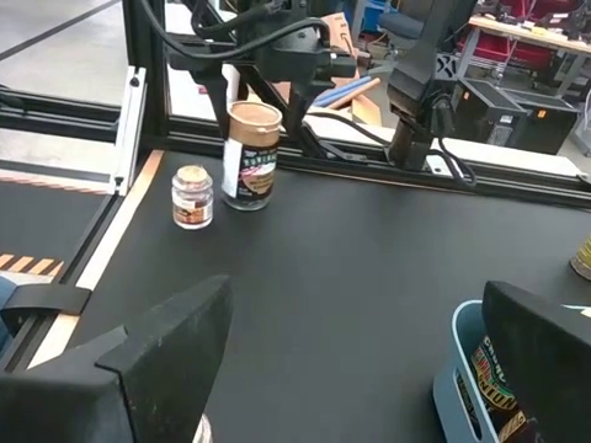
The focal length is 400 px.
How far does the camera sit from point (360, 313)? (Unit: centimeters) I'd estimate 37.7 centimeters.
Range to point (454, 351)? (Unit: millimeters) That's 268 millimeters.
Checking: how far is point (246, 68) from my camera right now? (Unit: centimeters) Around 47.4 centimeters.
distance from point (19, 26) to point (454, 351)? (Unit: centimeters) That's roughly 374.6 centimeters.
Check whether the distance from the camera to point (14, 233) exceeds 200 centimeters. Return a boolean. False
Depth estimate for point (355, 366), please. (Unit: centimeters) It's 33.3 centimeters away.
